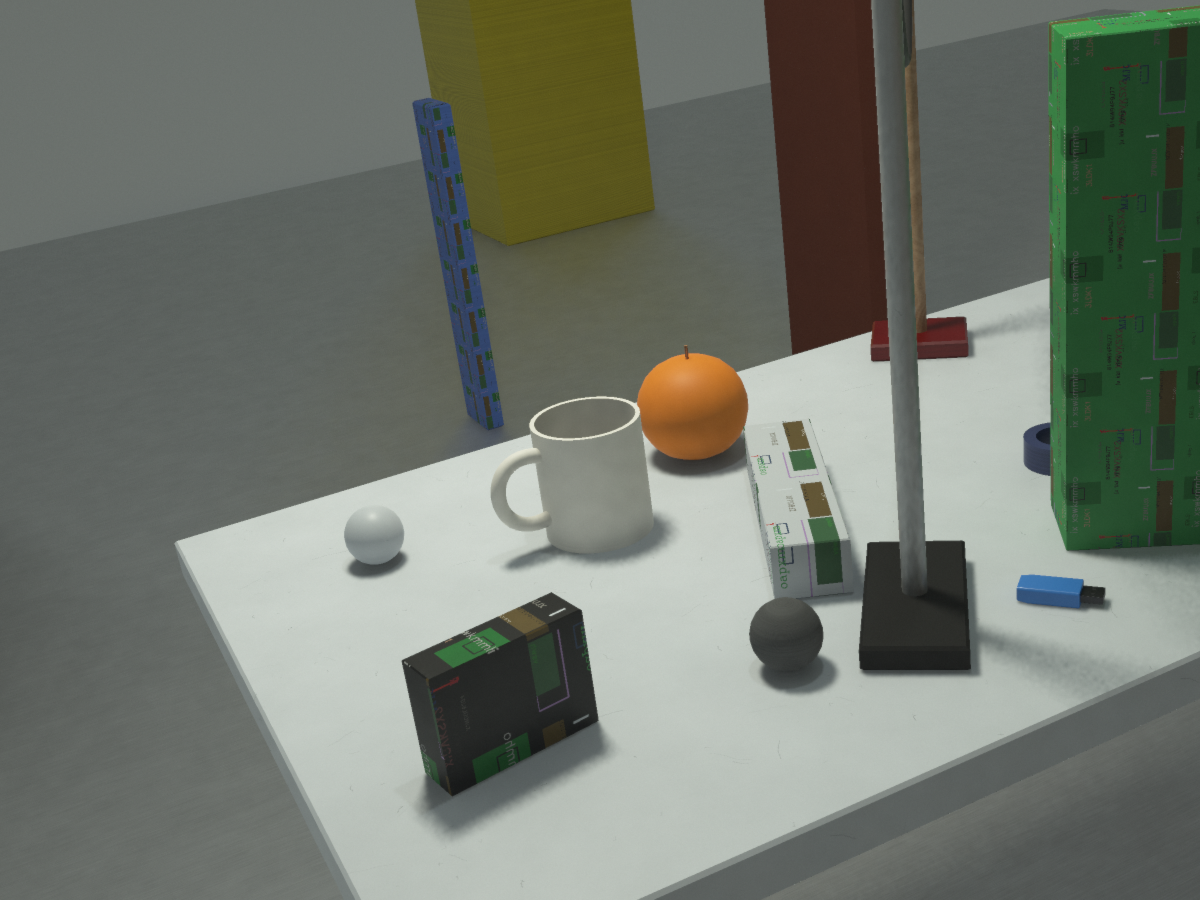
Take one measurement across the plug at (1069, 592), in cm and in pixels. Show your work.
Physical size ≈ 4.7 cm
Edges: (1017, 587), (1104, 596)
Size in the image = √((1104 - 1017)² + (596 - 587)²) = 87 px
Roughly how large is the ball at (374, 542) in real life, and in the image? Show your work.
Physical size ≈ 3.9 cm
Edges: (374, 505), (374, 564)
Size in the image = 564 - 505 = 59 px
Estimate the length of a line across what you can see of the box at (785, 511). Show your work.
Physical size ≈ 5.1 cm
Edges: (757, 518), (837, 501)
Size in the image = √((837 - 757)² + (518 - 501)²) = 82 px
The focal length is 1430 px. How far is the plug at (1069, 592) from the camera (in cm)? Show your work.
Depth = focal length · physical size / size in the image = 1430 · 4.7 / 87 = 77.3 cm
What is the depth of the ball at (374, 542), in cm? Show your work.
Depth = focal length · physical size / size in the image = 1430 · 3.9 / 59 = 94.5 cm
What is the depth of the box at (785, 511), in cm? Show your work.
Depth = focal length · physical size / size in the image = 1430 · 5.1 / 82 = 88.9 cm
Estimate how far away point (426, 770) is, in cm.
73.0
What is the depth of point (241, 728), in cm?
191.6
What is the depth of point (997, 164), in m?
4.198
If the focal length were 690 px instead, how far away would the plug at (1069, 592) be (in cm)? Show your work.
Depth = focal length · physical size / size in the image = 690 · 4.7 / 87 = 37.3 cm
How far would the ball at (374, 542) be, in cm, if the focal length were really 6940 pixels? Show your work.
Depth = focal length · physical size / size in the image = 6940 · 3.9 / 59 = 458.7 cm
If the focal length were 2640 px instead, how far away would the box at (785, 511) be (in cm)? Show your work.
Depth = focal length · physical size / size in the image = 2640 · 5.1 / 82 = 164.2 cm
